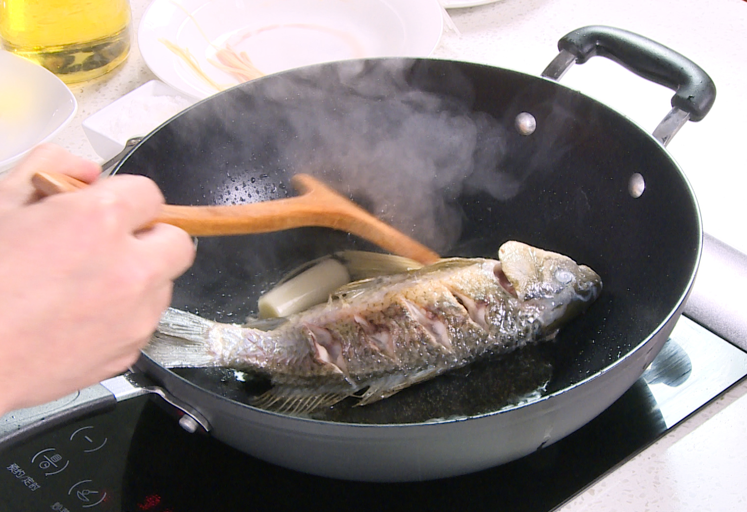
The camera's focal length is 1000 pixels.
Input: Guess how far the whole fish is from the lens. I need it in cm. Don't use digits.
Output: Fifty-seven centimetres.
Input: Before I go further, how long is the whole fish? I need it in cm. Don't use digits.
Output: Twenty-six centimetres.
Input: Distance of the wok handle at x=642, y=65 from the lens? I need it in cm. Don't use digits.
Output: Sixty centimetres.
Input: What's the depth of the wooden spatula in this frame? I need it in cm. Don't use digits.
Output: Fifty-nine centimetres.
